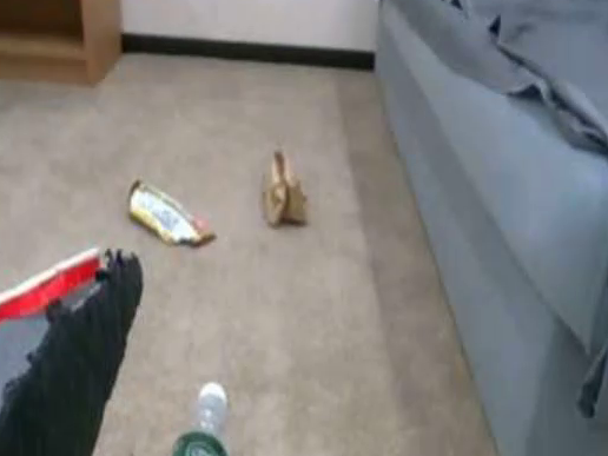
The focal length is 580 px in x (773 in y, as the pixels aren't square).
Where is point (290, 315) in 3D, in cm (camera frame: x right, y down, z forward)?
(-1.9, 9.9, 85.4)

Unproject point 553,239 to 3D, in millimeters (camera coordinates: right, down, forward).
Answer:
(226, 8, 508)

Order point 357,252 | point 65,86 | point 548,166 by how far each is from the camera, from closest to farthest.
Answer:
point 548,166 < point 357,252 < point 65,86

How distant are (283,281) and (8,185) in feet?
1.92

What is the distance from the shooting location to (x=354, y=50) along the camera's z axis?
1946 mm

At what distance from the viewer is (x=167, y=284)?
0.90m

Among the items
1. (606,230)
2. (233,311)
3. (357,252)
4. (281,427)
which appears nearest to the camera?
(606,230)

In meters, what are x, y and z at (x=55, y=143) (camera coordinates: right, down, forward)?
(-0.549, -0.139, 1.313)

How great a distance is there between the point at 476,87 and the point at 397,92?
22.51 inches

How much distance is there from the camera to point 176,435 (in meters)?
0.66

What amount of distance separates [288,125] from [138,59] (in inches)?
25.71

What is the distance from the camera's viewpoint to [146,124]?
4.684 ft

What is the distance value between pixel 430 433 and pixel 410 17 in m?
0.70

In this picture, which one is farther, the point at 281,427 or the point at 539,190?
the point at 281,427

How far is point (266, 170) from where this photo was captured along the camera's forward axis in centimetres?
125.7

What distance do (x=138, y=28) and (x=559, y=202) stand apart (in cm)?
166.7

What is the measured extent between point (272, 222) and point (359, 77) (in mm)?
918

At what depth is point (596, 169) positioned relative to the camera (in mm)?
475

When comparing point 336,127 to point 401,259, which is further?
point 336,127

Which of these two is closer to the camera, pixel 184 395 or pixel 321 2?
pixel 184 395

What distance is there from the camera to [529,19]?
0.85 m

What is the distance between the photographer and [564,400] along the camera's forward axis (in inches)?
21.66

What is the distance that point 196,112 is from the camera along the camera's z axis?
152.5 centimetres
